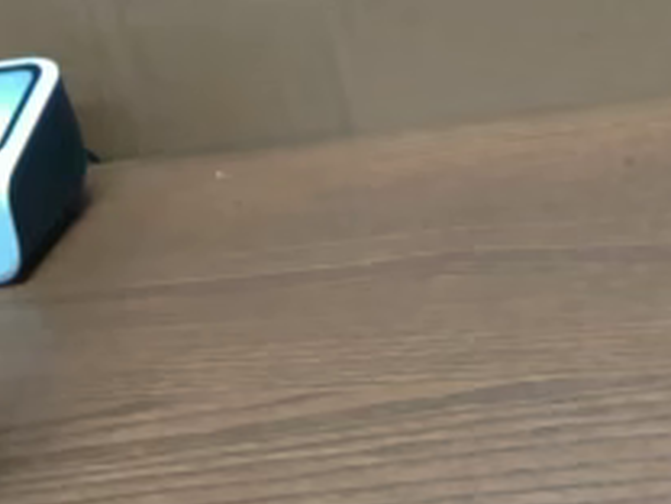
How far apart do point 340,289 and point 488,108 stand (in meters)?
0.19

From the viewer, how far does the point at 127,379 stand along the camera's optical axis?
472mm

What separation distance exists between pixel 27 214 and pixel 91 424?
6.69 inches

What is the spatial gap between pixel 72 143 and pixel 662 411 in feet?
1.29

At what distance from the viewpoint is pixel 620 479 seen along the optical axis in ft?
1.16

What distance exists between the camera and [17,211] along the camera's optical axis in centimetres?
56.6

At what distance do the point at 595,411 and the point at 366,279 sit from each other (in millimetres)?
149

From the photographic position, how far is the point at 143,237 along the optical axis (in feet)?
1.95

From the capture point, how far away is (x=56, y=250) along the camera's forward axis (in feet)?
1.99

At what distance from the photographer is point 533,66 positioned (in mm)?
609

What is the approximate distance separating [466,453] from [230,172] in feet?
1.02

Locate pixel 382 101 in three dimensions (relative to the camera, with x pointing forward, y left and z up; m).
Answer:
(0.643, -0.029, 0.093)

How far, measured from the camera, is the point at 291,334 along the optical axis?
0.47 meters

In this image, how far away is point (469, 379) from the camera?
0.42 metres

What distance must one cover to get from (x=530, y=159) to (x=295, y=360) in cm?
19.7

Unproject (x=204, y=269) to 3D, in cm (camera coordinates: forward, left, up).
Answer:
(54.3, 6.7, -0.8)

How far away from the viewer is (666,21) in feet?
1.90

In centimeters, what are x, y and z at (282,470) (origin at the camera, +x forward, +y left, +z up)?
(39.7, 1.9, -8.0)
